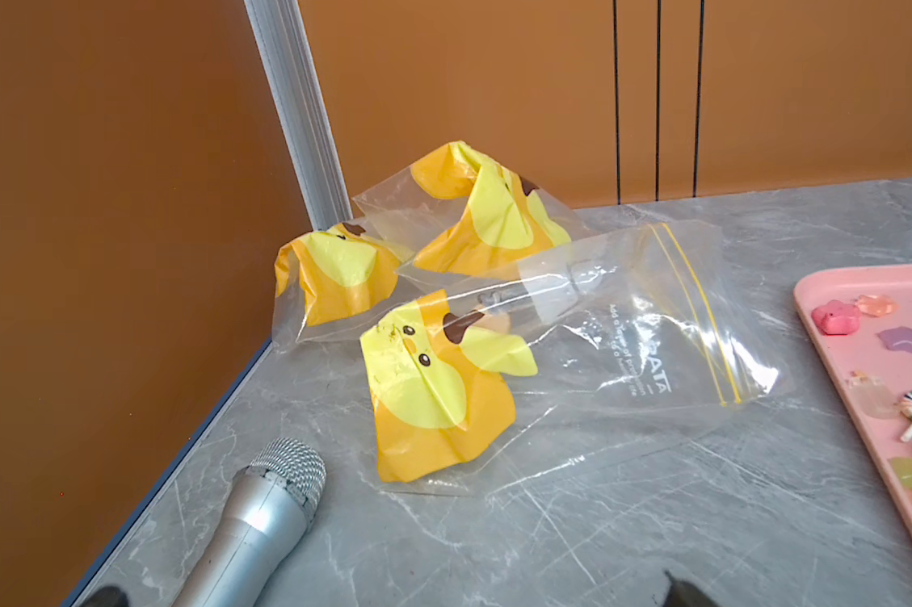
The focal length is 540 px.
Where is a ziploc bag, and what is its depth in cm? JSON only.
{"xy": [611, 328], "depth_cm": 25.3}
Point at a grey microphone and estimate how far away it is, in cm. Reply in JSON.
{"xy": [277, 490], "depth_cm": 27.7}
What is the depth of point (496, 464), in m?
0.313
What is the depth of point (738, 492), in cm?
26.5
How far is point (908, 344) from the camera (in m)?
0.309
